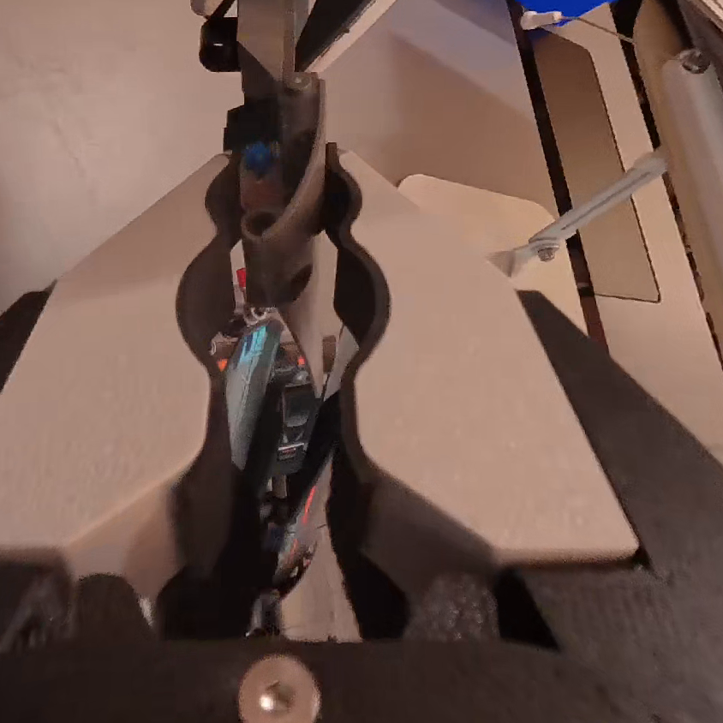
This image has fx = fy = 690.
Query: Tell me if pixel [99, 128] is farther away than pixel [78, 586]. Return a boolean.
Result: True
Query: How far off is pixel [112, 391] from whoever took this picture? [cm] Just the number.
Result: 7.8
Query: If you stretched a string from pixel [479, 453] straight to pixel [78, 586], how long would it be? [cm] Just the number.
Result: 4.1
